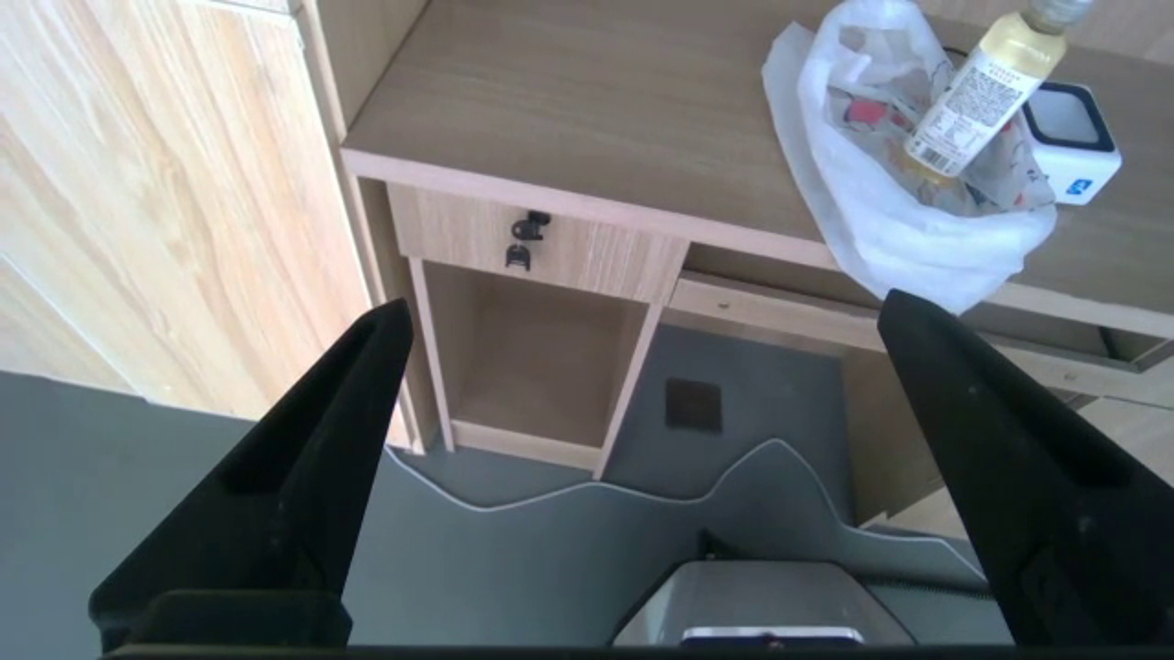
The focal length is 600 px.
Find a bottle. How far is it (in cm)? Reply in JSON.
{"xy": [1013, 61], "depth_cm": 49.7}
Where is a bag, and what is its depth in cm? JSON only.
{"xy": [936, 241], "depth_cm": 46.4}
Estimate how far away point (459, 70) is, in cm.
59.3
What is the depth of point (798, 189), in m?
0.553
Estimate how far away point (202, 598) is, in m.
0.065
